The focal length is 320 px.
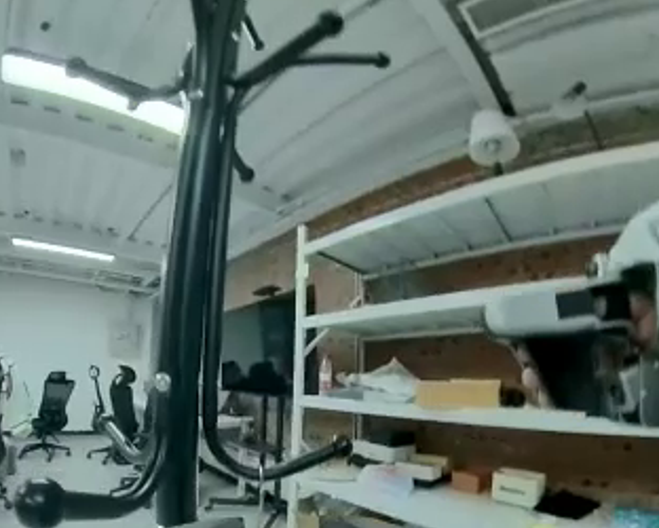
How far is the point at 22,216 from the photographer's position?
279.8 centimetres

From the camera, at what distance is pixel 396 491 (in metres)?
1.17

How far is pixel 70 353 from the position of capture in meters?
3.79

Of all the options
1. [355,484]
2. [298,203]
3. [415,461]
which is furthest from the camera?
[298,203]

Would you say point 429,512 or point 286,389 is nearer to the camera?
point 429,512

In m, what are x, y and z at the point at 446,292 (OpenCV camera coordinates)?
(0.687, 0.145, 1.877)

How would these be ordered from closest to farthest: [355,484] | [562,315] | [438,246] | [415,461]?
[562,315] < [355,484] < [415,461] < [438,246]

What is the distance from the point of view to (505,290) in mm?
1090

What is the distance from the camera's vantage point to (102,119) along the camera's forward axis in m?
1.97

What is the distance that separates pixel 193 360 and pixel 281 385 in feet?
6.47

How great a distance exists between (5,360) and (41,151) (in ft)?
5.62

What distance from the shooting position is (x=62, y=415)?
2.80 meters

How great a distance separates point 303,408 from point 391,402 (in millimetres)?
534

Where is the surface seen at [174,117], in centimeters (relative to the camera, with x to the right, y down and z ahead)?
(-79.0, -83.7, 162.7)

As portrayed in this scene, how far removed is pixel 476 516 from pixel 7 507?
308.7 cm

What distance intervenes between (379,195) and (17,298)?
506.1cm

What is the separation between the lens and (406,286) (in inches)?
80.94

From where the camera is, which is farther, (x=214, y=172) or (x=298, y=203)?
(x=298, y=203)

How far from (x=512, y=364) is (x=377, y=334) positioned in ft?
2.69

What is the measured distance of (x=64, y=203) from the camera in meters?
2.78

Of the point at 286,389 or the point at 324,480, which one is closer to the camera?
the point at 324,480

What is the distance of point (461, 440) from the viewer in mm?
1524

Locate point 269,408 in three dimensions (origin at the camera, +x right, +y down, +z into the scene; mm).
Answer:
(-469, 1148, 2331)
